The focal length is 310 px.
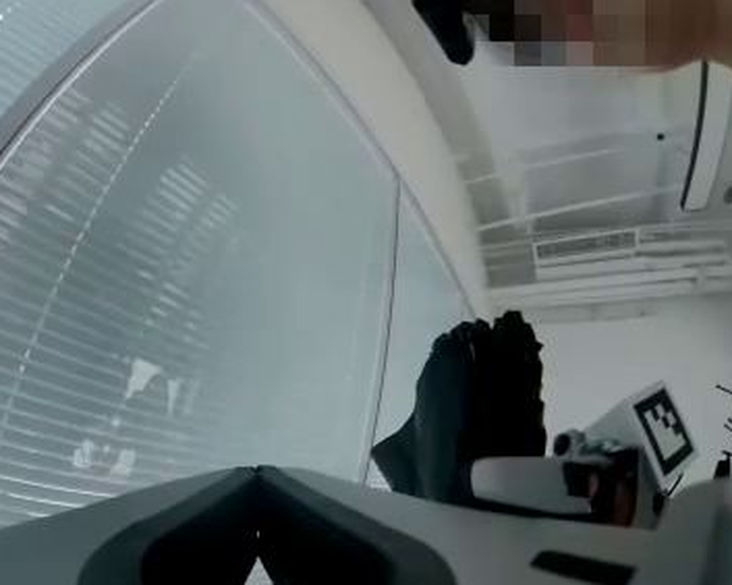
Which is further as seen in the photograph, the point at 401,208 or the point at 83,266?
the point at 401,208

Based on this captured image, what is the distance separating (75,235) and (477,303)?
276.7cm

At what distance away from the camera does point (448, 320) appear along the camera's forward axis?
185.2 cm

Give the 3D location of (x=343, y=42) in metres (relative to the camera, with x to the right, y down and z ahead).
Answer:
(-0.028, -1.138, 1.276)

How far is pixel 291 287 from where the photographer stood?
698 mm

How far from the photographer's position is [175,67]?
19.45 inches

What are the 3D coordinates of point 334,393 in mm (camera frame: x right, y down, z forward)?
(-73, 260, 791)

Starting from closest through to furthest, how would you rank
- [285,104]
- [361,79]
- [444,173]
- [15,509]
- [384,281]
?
[15,509]
[285,104]
[384,281]
[361,79]
[444,173]

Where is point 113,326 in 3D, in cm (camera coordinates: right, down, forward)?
(-34.3, 4.1, 33.4)

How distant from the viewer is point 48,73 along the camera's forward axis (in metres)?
0.270

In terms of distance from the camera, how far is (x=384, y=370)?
3.440 ft

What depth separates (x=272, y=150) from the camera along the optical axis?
2.352ft

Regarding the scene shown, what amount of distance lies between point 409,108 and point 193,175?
1.789m

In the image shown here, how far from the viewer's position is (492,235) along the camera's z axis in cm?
329.7

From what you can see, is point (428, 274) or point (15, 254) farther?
point (428, 274)

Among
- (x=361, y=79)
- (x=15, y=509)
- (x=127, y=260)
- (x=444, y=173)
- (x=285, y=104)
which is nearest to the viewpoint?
(x=15, y=509)

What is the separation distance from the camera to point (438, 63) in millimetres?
2088

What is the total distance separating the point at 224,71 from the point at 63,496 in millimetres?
896

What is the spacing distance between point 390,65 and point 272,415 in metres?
2.125

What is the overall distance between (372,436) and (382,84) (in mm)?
1680

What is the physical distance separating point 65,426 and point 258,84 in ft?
2.848

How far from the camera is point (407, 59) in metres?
2.098

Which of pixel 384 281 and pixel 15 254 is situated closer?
pixel 15 254
